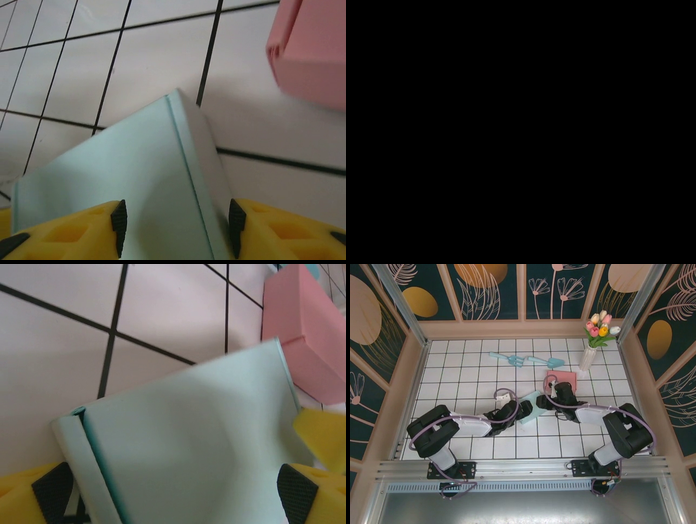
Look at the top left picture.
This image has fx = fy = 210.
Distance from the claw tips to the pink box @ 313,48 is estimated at 8.4 centimeters.
